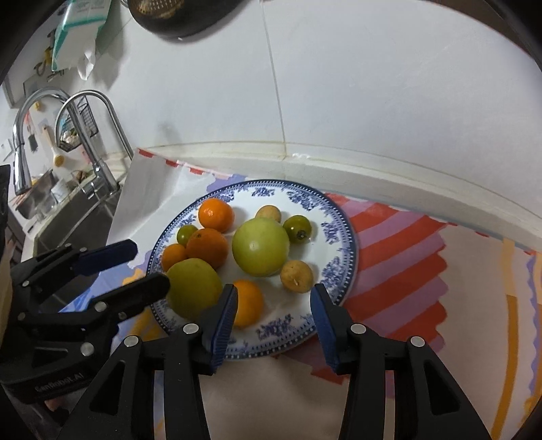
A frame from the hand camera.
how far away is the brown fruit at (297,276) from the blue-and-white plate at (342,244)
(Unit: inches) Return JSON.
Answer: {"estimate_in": 2.2}
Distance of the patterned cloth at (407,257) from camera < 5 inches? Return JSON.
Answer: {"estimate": false}
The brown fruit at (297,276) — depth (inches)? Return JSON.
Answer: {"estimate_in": 6.1}
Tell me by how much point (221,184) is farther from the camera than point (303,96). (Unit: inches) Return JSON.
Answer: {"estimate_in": 4.4}
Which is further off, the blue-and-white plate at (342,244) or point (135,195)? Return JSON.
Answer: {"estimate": "point (135,195)"}
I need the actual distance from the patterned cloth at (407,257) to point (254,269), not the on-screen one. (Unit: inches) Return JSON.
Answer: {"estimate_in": 5.8}
